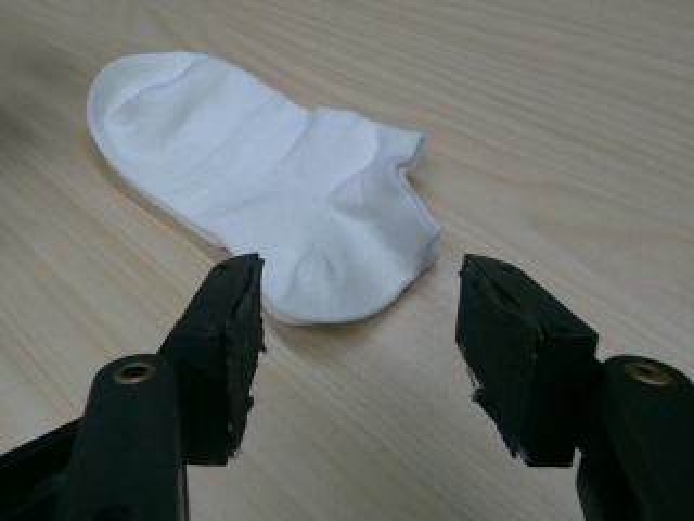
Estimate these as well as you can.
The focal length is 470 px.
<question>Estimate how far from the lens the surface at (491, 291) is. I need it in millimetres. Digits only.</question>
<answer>86</answer>
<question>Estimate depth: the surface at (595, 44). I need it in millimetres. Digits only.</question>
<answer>248</answer>
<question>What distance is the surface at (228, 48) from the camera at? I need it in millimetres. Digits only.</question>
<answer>264</answer>
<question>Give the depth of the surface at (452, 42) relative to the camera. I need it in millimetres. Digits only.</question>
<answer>256</answer>
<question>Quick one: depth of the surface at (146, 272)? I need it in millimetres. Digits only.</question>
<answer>189</answer>
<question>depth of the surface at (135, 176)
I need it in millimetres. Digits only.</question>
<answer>206</answer>
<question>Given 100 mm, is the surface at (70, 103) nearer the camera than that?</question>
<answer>No.</answer>
